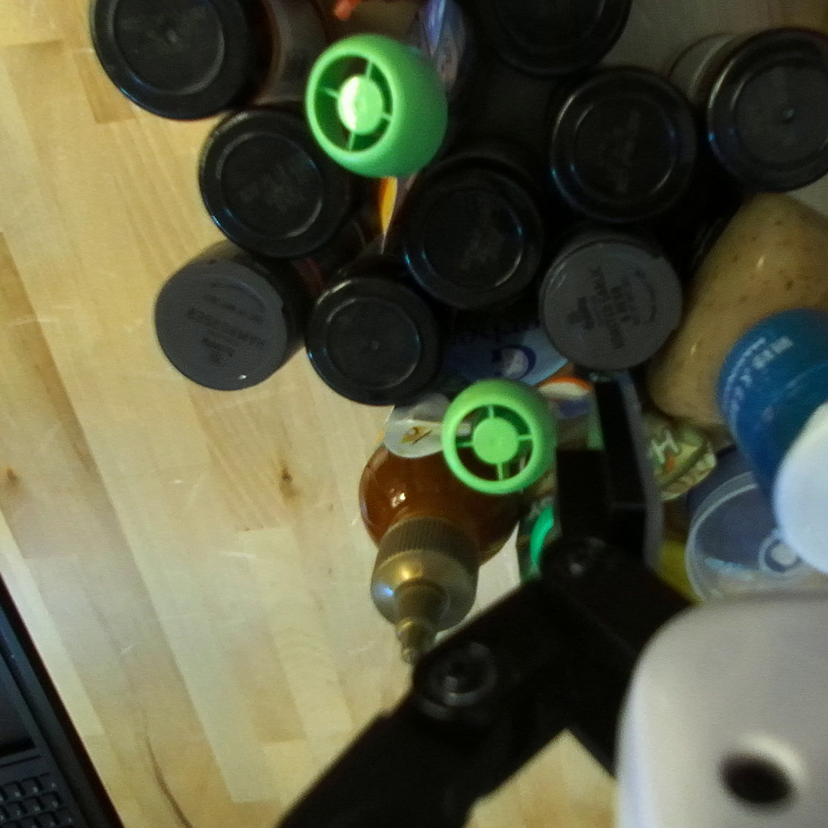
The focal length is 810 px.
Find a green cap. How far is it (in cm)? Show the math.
Pixel: (372, 96)
Endpoints: (308, 78), (444, 135)
Span in the image = √((444 - 308)² + (135 - 78)²) = 147 px
Real span ≈ 3.3 cm
Distance from the camera = focal length · real span / span in the image = 810 · 3.3 / 147 = 18.2 cm
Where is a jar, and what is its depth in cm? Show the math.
Pixel: (229, 303)
Endpoints: (177, 370), (282, 265)
Span in the image = √((282 - 177)² + (370 - 265)²) = 148 px
Real span ≈ 4.7 cm
Distance from the camera = focal length · real span / span in the image = 810 · 4.7 / 148 = 25.7 cm
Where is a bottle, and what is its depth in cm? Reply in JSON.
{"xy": [766, 81], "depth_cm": 22.3}
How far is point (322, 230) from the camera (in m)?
0.238
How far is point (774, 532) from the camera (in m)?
0.247
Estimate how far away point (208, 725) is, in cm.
45.5
